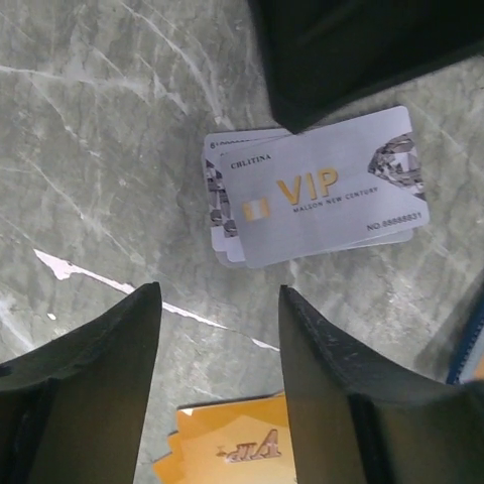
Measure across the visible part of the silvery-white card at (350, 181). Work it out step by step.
Actual size ≈ 8.5 cm
Endpoints: (233, 213), (418, 163)
Size in pixels = √((418 − 233)² + (213 − 163)²) = 192 px
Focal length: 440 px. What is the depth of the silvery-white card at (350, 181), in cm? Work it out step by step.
Distance from the camera = focal length × actual size ÷ size in pixels = 440 × 8.5 ÷ 192 = 19.5 cm
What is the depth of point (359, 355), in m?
0.088
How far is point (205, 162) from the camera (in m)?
0.199
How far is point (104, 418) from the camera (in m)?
0.087
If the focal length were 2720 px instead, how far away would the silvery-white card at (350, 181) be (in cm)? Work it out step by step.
Distance from the camera = focal length × actual size ÷ size in pixels = 2720 × 8.5 ÷ 192 = 120.4 cm
